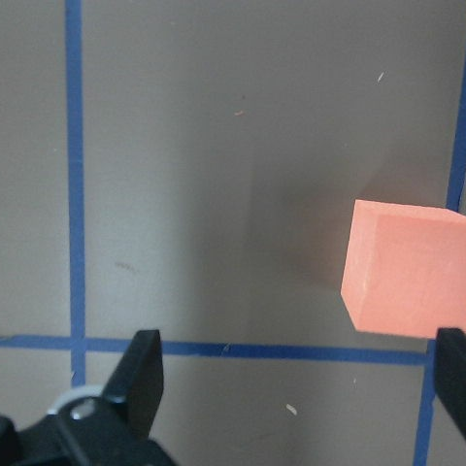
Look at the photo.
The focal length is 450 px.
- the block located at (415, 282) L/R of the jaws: right
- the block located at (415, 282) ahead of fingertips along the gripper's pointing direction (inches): 3.1
